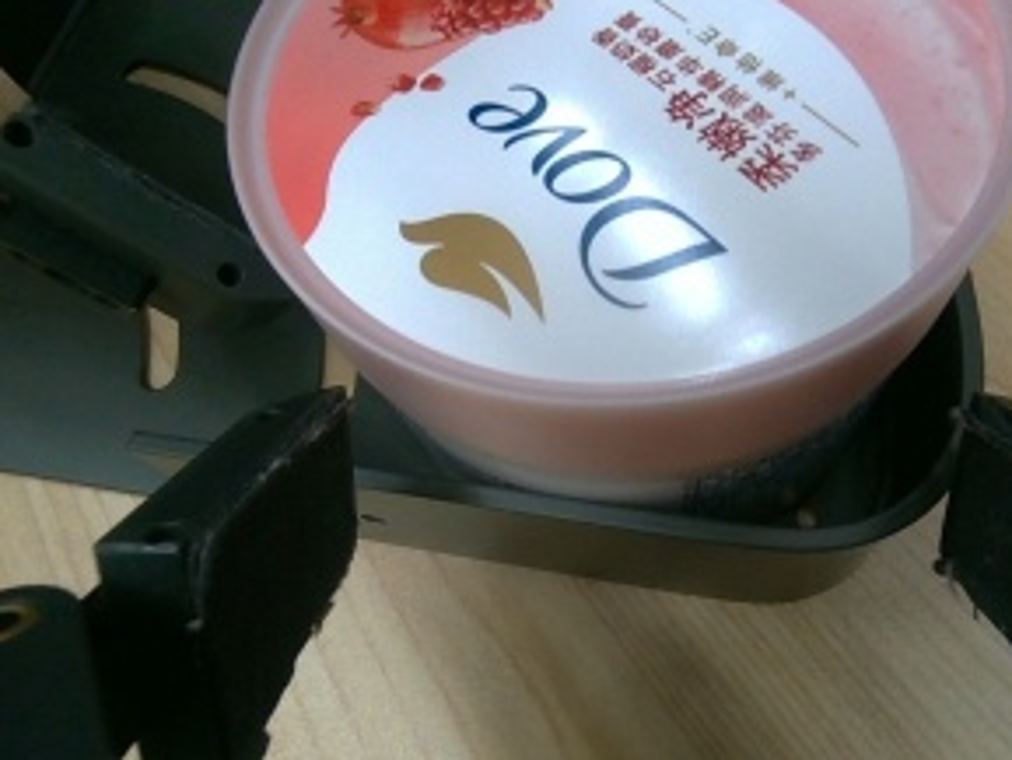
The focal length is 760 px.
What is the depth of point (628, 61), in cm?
9.1
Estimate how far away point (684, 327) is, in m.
0.077
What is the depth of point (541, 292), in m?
0.080
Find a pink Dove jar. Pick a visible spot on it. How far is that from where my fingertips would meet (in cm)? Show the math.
Where the fingertips would meet: pixel (633, 443), depth ~ 11.2 cm
Pink Dove jar: pixel (621, 197), depth ~ 8.4 cm
Forward = object depth - fingertip depth = 8.4 - 11.2 = -2.8 cm
Right of the fingertips ~ -0.4 cm
Down from the fingertips ~ -2.9 cm
Total distance = sqrt(forward**2 + right**2 + down**2) = sqrt((-2.8)**2 + (-0.4)**2 + (-2.9)**2) = 4.1 cm
